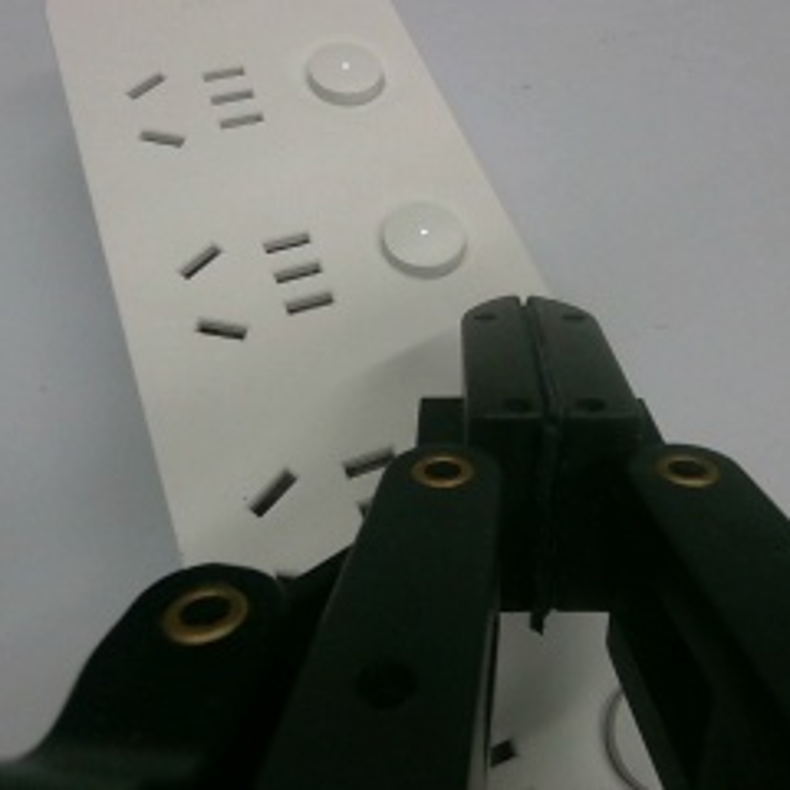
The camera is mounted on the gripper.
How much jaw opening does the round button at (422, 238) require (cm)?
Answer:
Approximately 1.4cm
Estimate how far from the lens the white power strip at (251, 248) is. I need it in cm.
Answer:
Approximately 11.7cm
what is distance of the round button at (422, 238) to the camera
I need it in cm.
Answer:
Approximately 12.1cm
